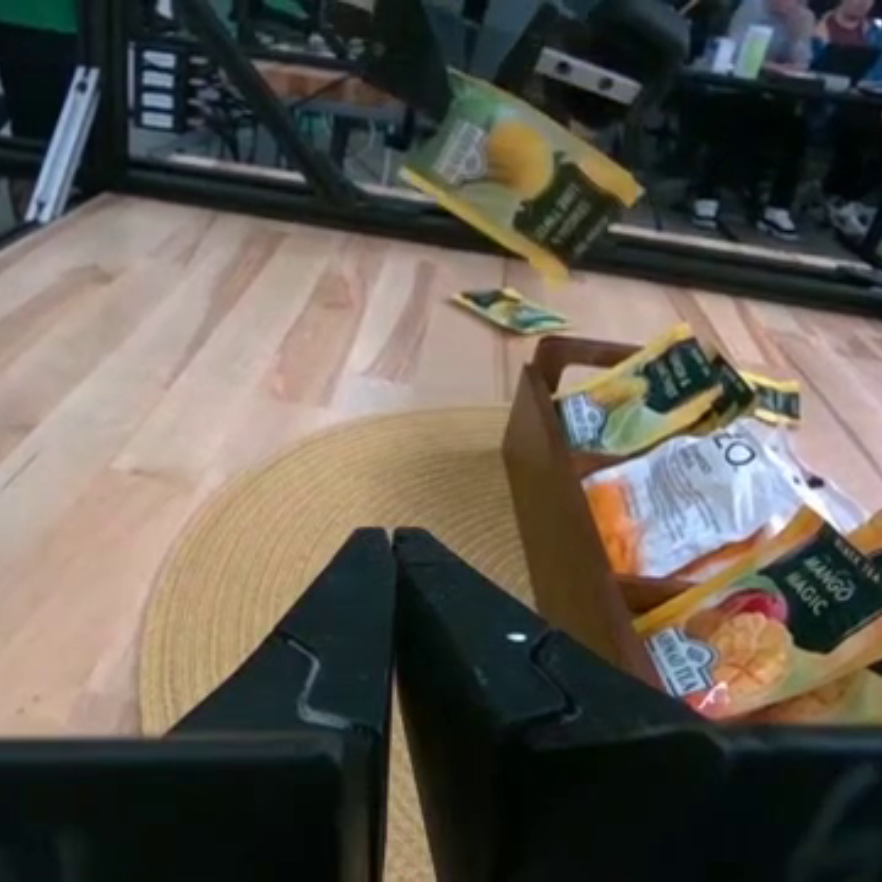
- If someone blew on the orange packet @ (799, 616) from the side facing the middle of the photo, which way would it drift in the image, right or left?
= right
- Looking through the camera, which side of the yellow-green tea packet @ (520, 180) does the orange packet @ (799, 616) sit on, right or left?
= right
